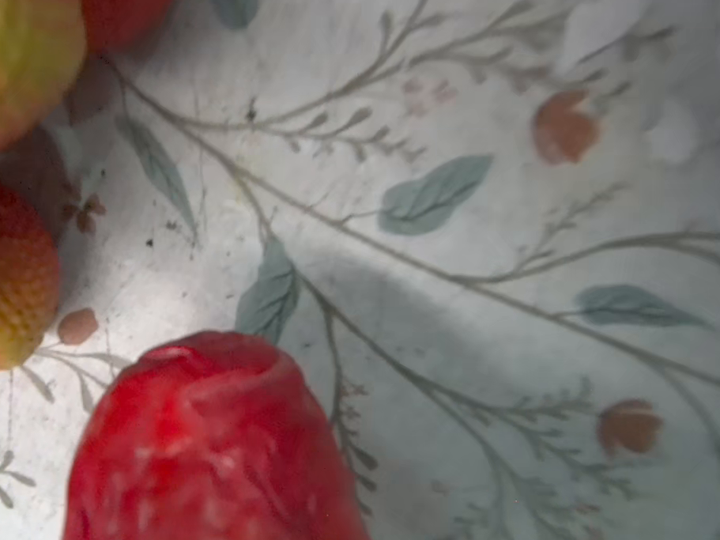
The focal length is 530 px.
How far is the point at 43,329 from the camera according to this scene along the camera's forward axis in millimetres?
96

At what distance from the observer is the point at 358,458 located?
11.9 centimetres

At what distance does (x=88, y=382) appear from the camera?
0.375ft

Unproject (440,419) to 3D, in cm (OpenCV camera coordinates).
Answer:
(1.6, 3.0, 11.9)

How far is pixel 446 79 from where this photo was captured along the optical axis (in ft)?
0.367

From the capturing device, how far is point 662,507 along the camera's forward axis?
0.123 metres

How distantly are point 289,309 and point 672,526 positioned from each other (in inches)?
3.41

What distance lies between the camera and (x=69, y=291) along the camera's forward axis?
4.41 inches

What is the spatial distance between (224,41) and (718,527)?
135 millimetres

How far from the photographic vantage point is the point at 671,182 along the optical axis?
0.381 feet

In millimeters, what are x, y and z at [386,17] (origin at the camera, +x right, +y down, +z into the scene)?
(4, -46, 110)

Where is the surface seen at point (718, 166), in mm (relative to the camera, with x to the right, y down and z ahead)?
(63, -17, 116)

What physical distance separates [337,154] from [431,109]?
0.020 meters

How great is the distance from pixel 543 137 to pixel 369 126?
0.107 feet

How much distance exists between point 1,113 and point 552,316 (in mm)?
103

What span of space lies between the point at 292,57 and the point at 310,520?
0.271 ft

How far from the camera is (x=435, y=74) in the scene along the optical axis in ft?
0.367

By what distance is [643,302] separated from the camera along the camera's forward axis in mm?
118
